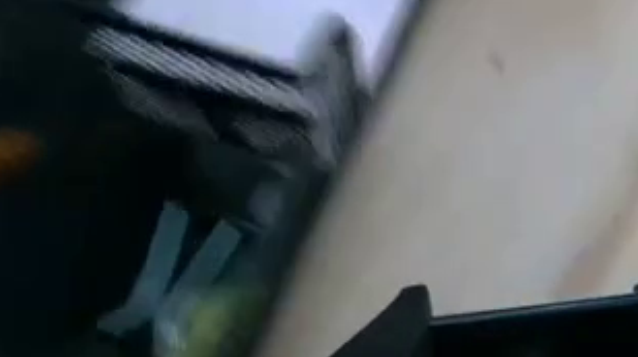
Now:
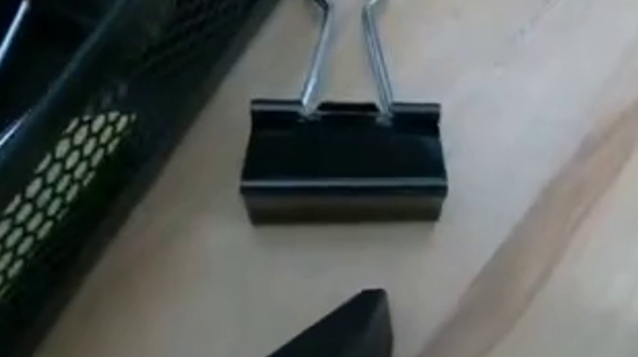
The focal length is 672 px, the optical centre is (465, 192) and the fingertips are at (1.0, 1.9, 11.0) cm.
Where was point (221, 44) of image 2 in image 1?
[306, 218]
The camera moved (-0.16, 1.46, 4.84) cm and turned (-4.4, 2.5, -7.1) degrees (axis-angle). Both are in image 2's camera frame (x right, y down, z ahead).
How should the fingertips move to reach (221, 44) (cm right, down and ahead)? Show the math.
Same point in image 1: (306, 218)
Lens distortion: small
Corrected for the turn = (306, 218) rotated by (4.4, -2.5, 7.1) degrees = (276, 145)
Parallax in y = 145 − 44 = 101 px
Pixels from centre = 145 − 192 = -47 px
Depth = (focal length × move down − pixels from centre × move ahead) ÷ parallax = (672 × 1.46 − (-47) × 4.84) ÷ 101 = (981.12 − (-227.48)) ÷ 101 = 1208.6 ÷ 101 = 12.0 cm
Right of the camera = (x − centre x) × depth ÷ focal length = (221 − 465) × 12.0 ÷ 672 = -4.4 cm
Down from the camera = (y − centre y) × depth ÷ focal length = (44 − 192) × 12.0 ÷ 672 = -2.6 cm
Offset = (right, down, depth) − fingertips = (-4.4, -2.6, 12.0) − (1.0, 1.9, 11.0) = (-5.4, -4.5, 1.0) cm
Would the fingertips close on that exact spot? no
